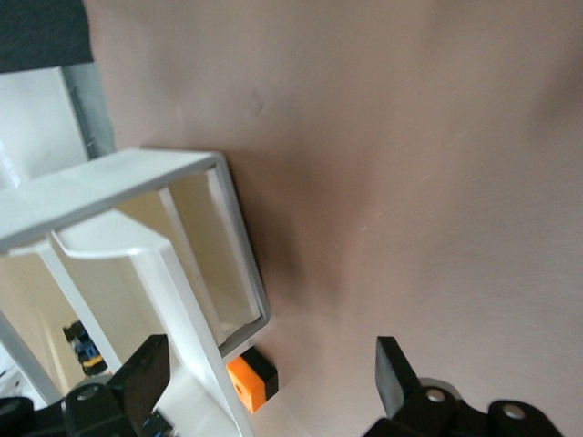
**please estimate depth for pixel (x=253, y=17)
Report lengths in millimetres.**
approximately 326 mm

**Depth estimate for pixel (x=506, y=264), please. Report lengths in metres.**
approximately 0.241 m

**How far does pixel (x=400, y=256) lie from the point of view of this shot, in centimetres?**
approximately 31.0 cm

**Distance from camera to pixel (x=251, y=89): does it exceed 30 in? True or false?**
false

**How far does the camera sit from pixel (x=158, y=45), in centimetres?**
approximately 47.9 cm

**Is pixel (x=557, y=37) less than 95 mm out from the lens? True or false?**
false

